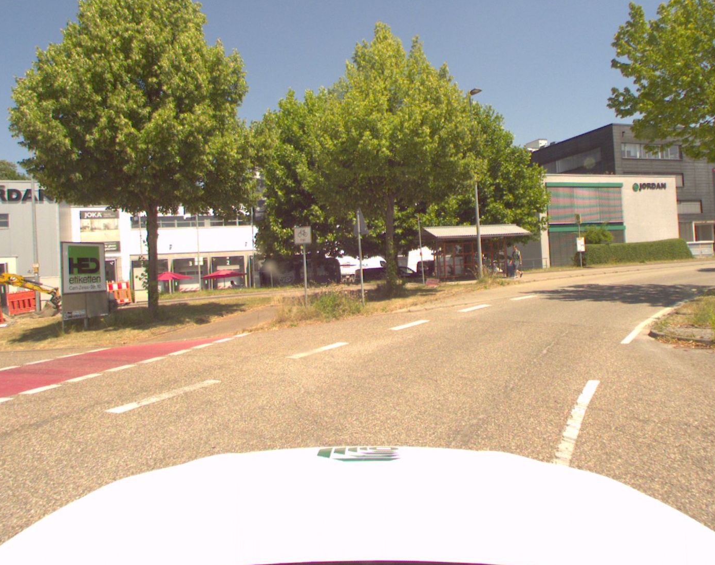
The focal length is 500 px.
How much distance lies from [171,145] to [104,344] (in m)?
5.11

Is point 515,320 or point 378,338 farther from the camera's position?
point 515,320

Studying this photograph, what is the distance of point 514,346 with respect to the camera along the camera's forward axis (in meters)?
8.13

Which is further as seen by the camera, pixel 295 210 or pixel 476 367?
pixel 295 210

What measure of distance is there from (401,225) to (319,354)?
63.9 feet

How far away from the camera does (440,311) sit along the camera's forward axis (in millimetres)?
13082

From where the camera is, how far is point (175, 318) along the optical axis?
1515 centimetres

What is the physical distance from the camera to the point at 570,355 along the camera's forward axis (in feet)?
24.0

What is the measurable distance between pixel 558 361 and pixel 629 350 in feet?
4.62

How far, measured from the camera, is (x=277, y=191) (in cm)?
2682

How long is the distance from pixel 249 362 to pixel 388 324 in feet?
13.4

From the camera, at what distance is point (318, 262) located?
2849 centimetres

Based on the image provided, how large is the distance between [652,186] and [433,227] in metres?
25.6

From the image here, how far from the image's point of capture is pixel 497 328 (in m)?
9.96

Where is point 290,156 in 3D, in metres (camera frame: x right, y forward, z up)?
(-3.27, 24.30, 6.15)

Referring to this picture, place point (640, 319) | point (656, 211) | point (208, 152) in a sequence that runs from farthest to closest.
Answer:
point (656, 211), point (208, 152), point (640, 319)

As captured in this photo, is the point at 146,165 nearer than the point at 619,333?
No

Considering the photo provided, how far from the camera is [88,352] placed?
10.9 meters

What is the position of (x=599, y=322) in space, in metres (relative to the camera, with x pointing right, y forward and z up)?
(5.04, 10.46, -0.80)

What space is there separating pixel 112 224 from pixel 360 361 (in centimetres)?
4756

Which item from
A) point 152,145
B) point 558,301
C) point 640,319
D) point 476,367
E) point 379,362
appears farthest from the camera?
point 558,301

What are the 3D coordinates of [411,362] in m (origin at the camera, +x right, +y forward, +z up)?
(0.77, 7.19, -1.12)

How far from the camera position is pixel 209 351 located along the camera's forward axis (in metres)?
9.23
